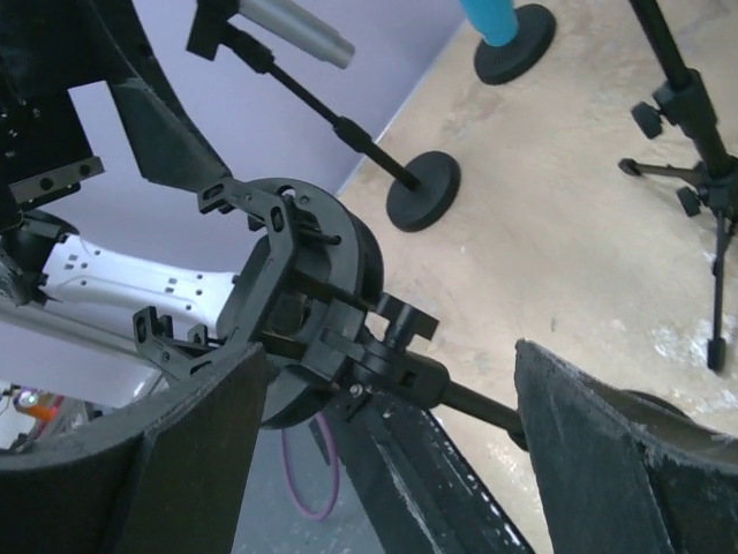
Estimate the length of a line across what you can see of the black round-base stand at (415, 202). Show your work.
Actual span: about 10.6 cm
Edge pixels: (397, 228), (449, 156)
Span in pixels = sqrt((449 - 397)^2 + (228 - 156)^2) = 89 px
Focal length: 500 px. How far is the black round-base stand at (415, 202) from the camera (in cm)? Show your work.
Distance = focal length * actual span / span in pixels = 500 * 10.6 / 89 = 59.6 cm
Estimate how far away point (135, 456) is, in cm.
7.5
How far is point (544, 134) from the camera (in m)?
0.53
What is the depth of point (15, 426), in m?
1.36
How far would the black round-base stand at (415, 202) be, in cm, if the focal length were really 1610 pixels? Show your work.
Distance = focal length * actual span / span in pixels = 1610 * 10.6 / 89 = 191.8 cm
